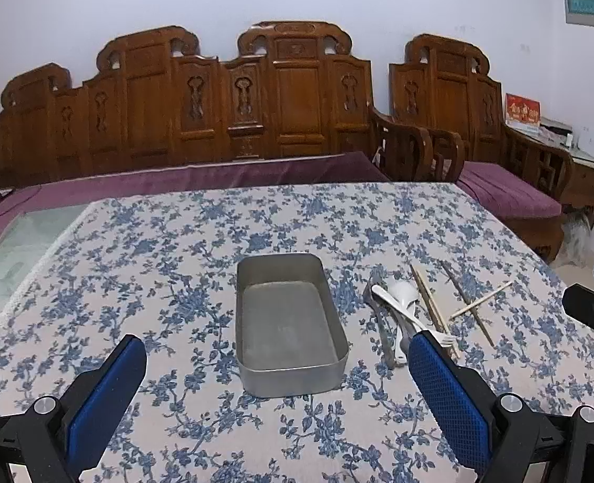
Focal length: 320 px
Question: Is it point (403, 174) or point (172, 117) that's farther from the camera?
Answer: point (172, 117)

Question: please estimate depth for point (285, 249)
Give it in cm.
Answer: 59.1

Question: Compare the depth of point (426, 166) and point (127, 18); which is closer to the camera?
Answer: point (426, 166)

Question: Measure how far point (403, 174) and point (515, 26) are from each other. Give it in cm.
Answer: 136.8

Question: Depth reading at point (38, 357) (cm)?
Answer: 33.6

